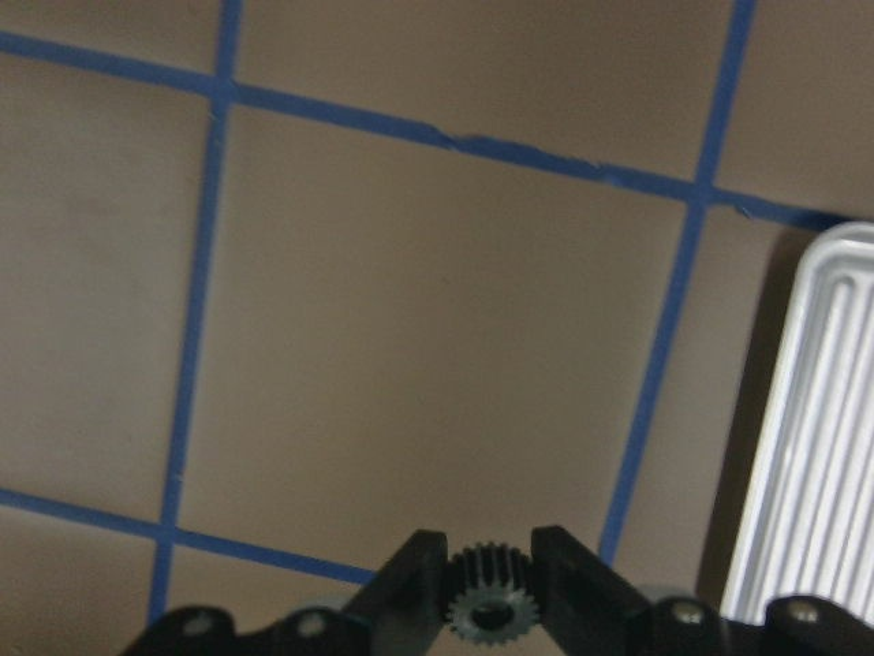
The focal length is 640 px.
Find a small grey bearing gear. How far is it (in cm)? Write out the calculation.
Location: (493, 607)
Endpoints: (448, 593), (530, 593)
Span in pixels = 530 − 448 = 82 px
True span ≈ 1.9 cm
Distance = focal length × true span / span in pixels = 640 × 1.9 / 82 = 14.8 cm
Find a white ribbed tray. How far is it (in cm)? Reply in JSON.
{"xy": [806, 539], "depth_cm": 34.4}
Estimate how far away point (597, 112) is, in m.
0.308
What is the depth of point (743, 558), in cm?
34.6
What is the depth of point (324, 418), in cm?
34.3
